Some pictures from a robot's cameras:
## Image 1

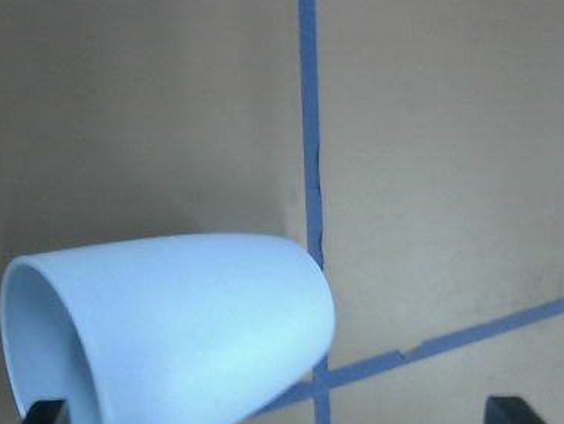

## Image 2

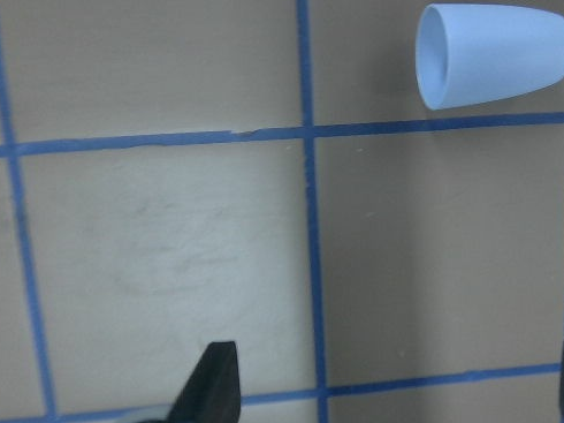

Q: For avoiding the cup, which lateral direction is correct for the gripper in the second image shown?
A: Left.
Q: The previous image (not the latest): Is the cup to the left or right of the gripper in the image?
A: Left.
